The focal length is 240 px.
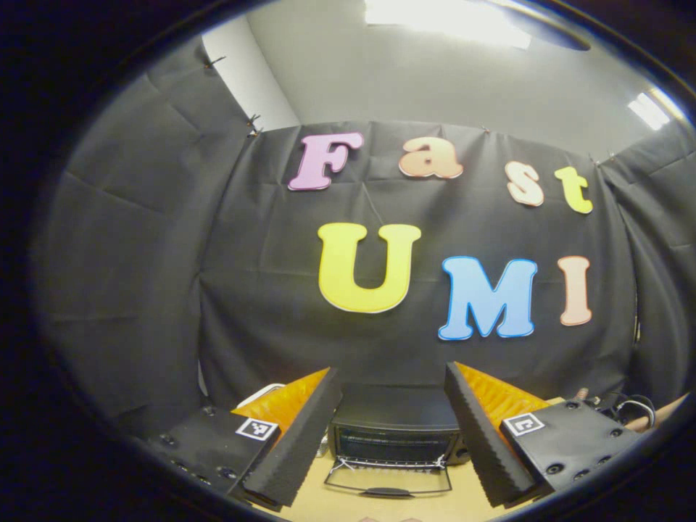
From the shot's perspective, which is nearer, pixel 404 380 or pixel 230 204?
pixel 404 380

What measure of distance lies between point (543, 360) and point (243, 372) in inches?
46.11

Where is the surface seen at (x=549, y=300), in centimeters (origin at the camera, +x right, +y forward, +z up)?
(73.5, 60.3, -16.6)

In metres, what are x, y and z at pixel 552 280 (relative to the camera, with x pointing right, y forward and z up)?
(0.760, 0.616, -0.083)

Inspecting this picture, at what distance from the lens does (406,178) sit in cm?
82.4

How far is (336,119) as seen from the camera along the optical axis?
220.0 cm

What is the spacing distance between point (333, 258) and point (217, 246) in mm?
504

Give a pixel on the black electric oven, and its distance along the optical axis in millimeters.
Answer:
[393, 428], 355 millimeters

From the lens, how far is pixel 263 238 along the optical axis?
87.1cm

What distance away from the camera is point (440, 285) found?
28.01 inches

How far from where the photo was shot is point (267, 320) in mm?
784

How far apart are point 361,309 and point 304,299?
199 mm

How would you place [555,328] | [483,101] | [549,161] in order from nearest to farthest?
1. [555,328]
2. [549,161]
3. [483,101]

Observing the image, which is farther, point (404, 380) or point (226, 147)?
point (226, 147)

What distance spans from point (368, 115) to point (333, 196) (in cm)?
193.7

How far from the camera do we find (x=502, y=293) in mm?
654

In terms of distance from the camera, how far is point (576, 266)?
58.6 centimetres

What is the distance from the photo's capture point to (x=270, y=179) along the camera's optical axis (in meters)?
0.942
